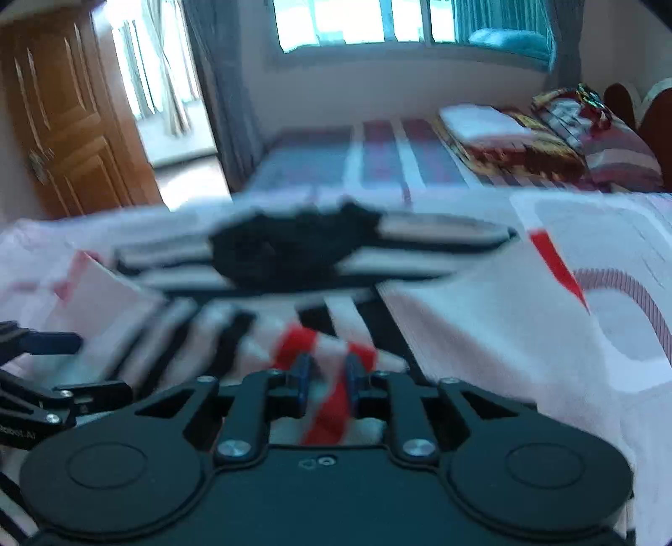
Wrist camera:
Checking: how far is the point at (500, 350) from my camera right now in m? Answer in a sentence.
I'd say 0.15 metres.
Say whether the point at (165, 250) is located less than 0.35 metres from the camera that shot this.
yes
Camera-to-point at (98, 112) range in m? Tell me briefly.
1.26 metres, roughly.
